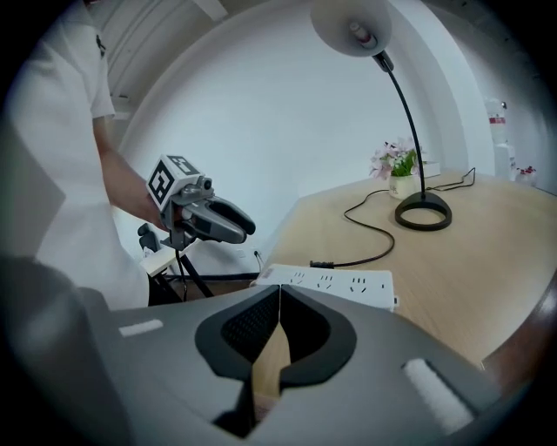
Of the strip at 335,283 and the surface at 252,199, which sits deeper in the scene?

The surface at 252,199.

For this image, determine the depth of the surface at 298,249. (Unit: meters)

0.326 meters, roughly.

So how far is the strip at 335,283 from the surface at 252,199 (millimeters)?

That's roughly 997 millimeters.

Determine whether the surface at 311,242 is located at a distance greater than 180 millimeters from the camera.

Yes

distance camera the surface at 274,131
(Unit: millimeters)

It's 817 millimeters away.

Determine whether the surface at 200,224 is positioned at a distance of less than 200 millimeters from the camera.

Yes

